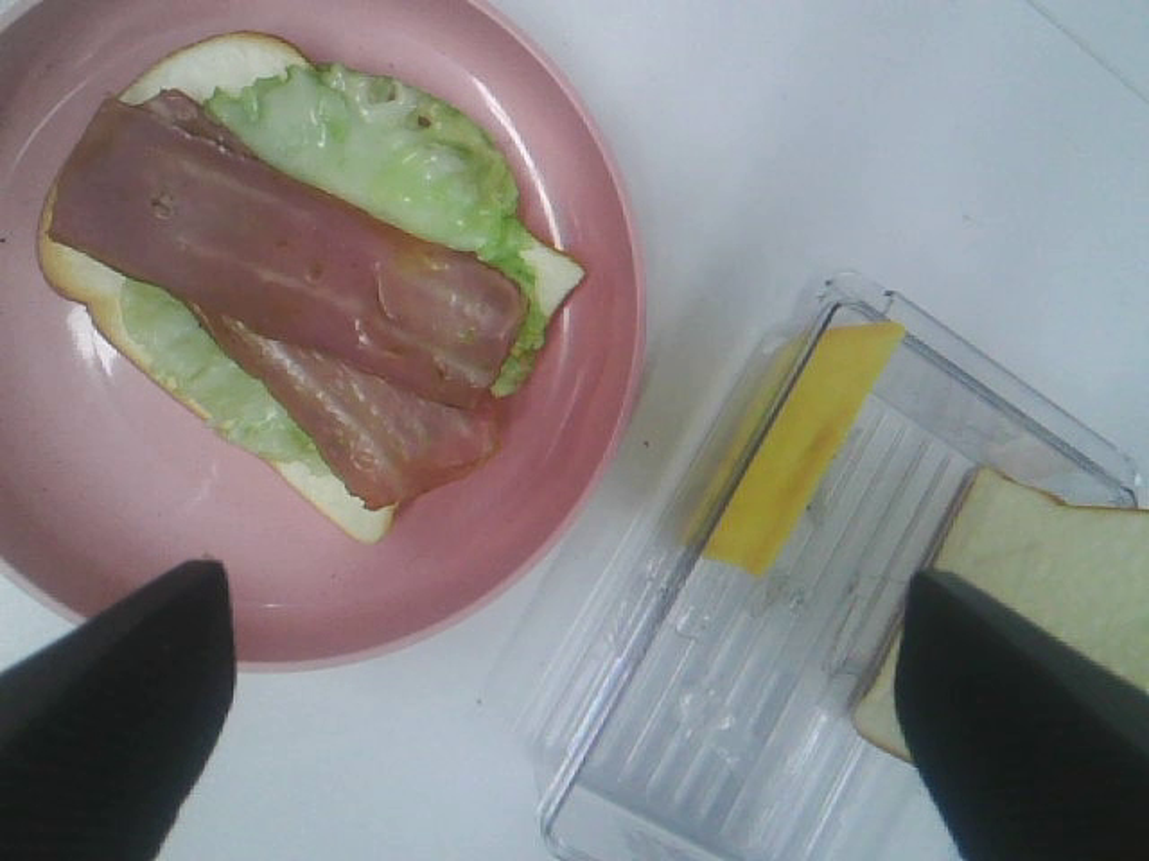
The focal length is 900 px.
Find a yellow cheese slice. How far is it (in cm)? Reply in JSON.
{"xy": [808, 431], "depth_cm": 24.8}
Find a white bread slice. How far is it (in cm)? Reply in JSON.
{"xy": [1067, 565], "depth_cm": 28.4}
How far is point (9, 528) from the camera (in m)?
0.242
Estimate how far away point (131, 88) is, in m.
0.246
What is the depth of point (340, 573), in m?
0.281
